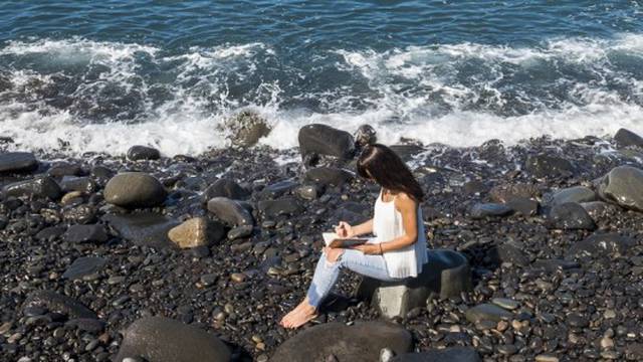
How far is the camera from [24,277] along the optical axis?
10.3 m

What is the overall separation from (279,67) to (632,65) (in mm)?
9602

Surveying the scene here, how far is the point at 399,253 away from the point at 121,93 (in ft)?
40.1

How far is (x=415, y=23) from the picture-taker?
23203 mm

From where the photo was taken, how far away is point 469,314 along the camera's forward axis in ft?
29.3

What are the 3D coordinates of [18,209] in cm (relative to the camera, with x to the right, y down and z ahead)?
(-512, 48, 1245)

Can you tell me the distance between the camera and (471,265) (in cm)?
1020

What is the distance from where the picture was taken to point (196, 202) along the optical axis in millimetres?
12961

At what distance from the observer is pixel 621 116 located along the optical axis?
1712 cm

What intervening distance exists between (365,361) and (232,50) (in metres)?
14.8

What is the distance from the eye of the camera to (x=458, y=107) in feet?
58.5

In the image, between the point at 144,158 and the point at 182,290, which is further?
the point at 144,158

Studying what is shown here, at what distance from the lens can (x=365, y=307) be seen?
923cm

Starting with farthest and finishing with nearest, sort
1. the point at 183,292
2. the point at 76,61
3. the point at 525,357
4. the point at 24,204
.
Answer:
the point at 76,61
the point at 24,204
the point at 183,292
the point at 525,357

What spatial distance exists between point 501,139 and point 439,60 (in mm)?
5162

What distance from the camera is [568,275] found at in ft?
32.5

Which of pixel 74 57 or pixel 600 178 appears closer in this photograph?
pixel 600 178

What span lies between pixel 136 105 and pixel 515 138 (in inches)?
359

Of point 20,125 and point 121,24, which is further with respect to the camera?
point 121,24

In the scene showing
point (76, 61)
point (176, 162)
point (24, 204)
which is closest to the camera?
point (24, 204)

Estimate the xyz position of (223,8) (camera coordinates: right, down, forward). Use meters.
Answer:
(-3.24, -5.70, 24.34)

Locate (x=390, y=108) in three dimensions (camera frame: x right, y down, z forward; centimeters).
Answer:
(166, -176, 1778)

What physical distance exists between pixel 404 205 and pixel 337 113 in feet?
30.9
